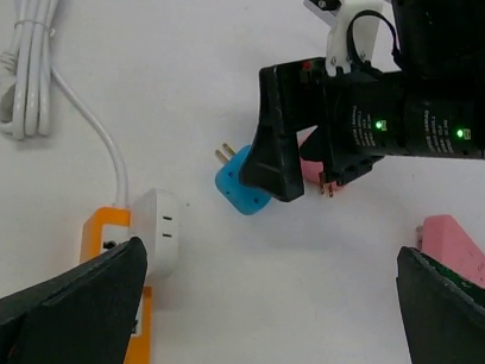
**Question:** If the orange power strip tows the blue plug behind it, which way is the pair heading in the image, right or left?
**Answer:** left

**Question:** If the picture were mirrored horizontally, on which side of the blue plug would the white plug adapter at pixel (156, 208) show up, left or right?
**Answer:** right

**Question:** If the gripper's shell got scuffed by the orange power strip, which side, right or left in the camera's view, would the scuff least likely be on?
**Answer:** right

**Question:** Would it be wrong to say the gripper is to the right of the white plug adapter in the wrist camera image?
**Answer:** no

